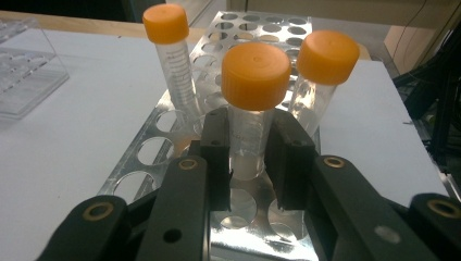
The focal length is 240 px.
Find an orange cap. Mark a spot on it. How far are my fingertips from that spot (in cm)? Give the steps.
Where the fingertips would meet: at (248, 144), depth ≈ 11.2 cm
Orange cap: at (328, 51), depth ≈ 8.3 cm
Ahead = object depth - fingertip depth = 8.3 - 11.2 = -2.9 cm
Right of the fingertips ≈ 2.6 cm
Down from the fingertips ≈ -3.4 cm
Total distance = √(ahead² + right² + down²) = √((-2.9)² + 2.6² + (-3.4)²) = 5.2 cm
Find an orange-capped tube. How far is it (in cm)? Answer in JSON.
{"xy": [257, 67], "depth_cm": 5.9}
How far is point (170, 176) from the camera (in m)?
0.065
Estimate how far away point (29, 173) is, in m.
0.200
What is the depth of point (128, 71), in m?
0.310
